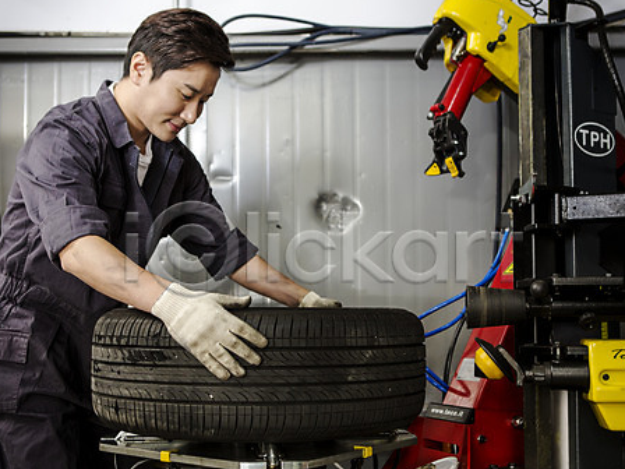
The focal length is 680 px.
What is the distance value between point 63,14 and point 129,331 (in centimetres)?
160

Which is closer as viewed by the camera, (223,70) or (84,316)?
(84,316)

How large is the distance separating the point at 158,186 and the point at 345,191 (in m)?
0.77

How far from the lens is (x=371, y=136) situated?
236cm

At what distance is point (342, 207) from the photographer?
2.35 metres

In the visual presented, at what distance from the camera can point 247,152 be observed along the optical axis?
236cm

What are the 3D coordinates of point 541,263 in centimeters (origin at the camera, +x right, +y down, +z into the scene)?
(50, 6, 149)

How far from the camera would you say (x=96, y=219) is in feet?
4.18

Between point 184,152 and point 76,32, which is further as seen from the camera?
point 76,32

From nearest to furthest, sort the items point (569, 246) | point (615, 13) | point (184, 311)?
point (184, 311) < point (569, 246) < point (615, 13)

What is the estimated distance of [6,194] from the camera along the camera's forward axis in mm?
2345

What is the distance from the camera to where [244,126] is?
2.37 meters

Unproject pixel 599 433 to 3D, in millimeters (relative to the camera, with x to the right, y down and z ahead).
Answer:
(613, 425, 1443)

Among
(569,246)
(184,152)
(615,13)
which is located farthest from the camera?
(615,13)

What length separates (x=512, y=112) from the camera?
92.7 inches

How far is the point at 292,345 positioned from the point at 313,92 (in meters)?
1.44

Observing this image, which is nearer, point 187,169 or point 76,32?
point 187,169

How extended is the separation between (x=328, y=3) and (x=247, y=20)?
0.93ft

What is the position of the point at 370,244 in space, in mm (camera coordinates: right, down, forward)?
(199, 36, 2339)

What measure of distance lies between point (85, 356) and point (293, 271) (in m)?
0.91

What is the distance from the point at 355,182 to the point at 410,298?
0.44 metres

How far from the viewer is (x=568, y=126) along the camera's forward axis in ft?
4.87

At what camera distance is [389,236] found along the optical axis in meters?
2.34
